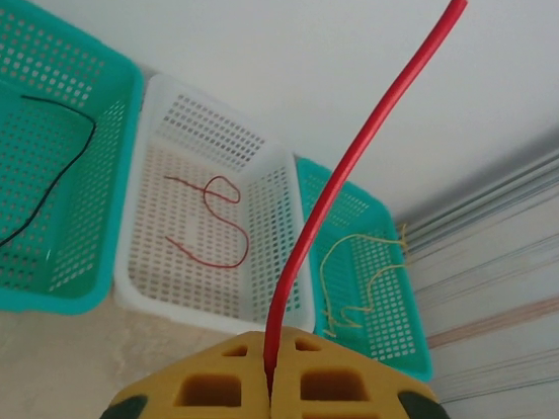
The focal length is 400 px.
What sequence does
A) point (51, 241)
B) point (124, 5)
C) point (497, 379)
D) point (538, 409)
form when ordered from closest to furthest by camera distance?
point (51, 241) < point (124, 5) < point (538, 409) < point (497, 379)

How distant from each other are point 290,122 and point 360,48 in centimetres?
19.1

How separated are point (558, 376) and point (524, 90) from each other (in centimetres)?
51.3

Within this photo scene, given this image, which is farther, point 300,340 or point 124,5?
point 124,5

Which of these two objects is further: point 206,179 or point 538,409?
point 538,409

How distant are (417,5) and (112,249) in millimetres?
548

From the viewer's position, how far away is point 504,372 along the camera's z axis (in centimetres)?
76.1

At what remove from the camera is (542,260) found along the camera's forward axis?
778 mm

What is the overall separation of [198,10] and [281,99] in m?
0.21

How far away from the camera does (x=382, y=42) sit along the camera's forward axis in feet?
2.08

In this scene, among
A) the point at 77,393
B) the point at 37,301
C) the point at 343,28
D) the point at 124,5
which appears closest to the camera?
the point at 37,301

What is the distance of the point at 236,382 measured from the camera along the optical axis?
0.07 metres

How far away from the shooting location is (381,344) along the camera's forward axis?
0.70m

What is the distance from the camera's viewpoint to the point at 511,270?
2.667 feet

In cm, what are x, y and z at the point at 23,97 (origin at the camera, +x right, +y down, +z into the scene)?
(-33.1, -14.5, 49.2)

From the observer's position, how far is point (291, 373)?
0.07m

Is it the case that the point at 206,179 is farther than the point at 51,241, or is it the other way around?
the point at 206,179

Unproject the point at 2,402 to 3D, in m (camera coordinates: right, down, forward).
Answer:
(-0.246, 0.171, 0.341)

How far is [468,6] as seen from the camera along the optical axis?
59.7 cm

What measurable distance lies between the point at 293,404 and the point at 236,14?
616 millimetres

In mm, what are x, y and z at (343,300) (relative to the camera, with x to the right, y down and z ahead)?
(119, 168, 742)

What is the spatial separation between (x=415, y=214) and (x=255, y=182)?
520 mm

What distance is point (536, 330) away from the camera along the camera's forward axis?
74.8cm
